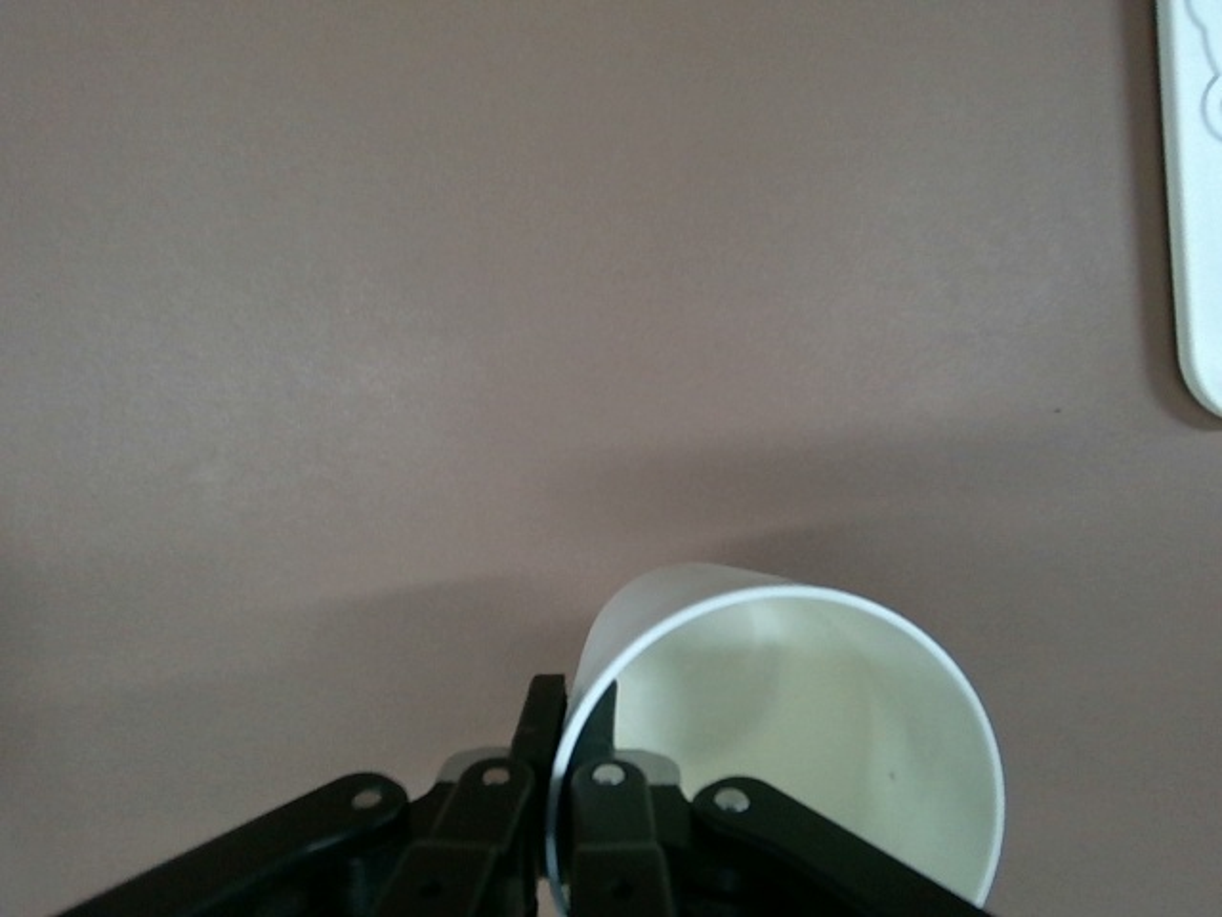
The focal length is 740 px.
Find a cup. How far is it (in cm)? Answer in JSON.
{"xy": [804, 688], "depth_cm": 19.4}
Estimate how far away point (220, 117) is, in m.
0.273
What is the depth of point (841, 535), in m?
0.302
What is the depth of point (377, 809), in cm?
10.8
